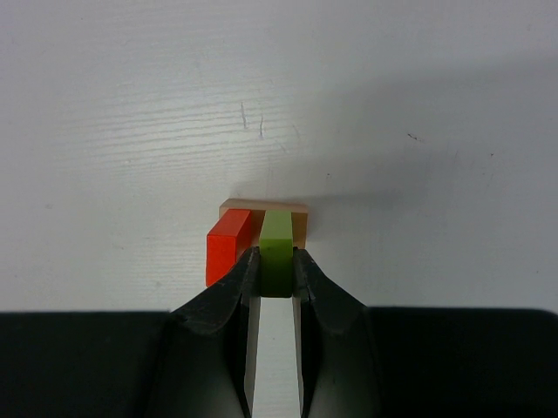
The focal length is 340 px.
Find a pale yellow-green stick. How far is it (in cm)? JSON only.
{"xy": [276, 231], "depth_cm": 14.6}
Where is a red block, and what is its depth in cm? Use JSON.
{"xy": [227, 244], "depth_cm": 14.3}
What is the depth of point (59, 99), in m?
0.21
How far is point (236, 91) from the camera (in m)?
0.20
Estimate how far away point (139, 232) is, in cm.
22.4
